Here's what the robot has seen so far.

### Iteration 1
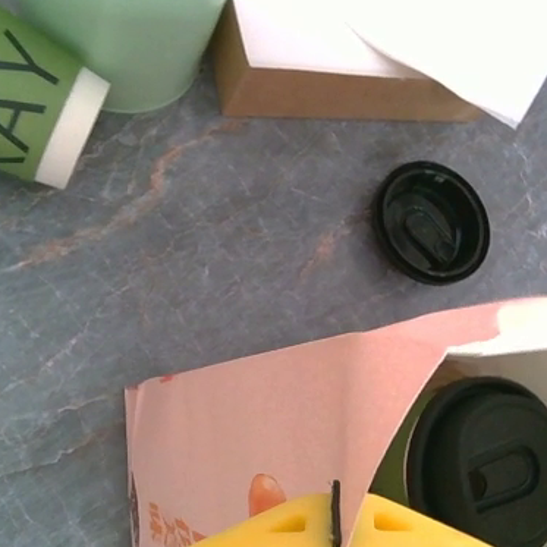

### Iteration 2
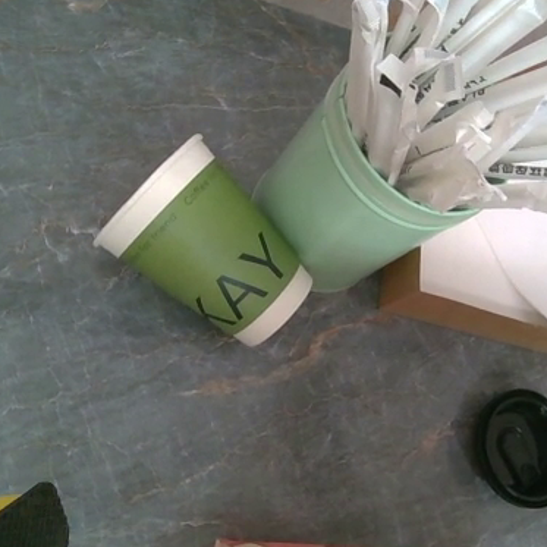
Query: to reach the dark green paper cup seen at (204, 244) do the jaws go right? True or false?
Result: False
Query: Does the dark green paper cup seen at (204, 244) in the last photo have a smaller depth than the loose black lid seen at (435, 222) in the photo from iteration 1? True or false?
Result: True
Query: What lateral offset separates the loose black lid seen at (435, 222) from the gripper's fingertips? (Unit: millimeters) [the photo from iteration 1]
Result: Right 69 millimeters
